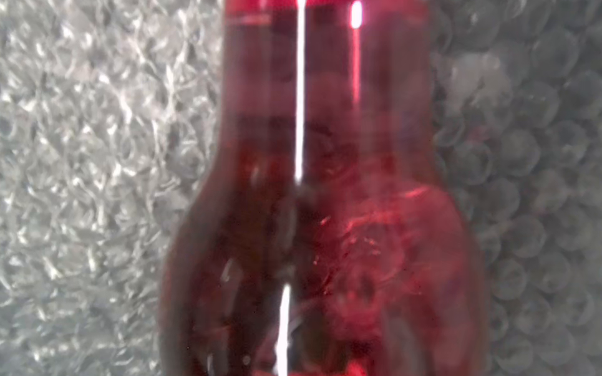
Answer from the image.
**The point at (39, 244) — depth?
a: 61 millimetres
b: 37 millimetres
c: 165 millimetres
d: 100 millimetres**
d

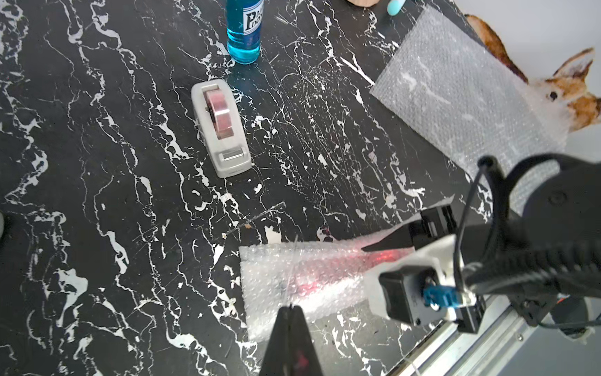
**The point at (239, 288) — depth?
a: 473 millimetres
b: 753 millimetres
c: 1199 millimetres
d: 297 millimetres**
d

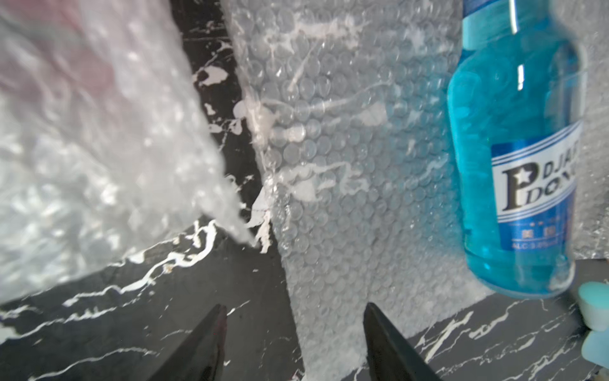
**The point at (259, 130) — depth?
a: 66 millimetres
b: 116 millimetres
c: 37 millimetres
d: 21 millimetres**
b

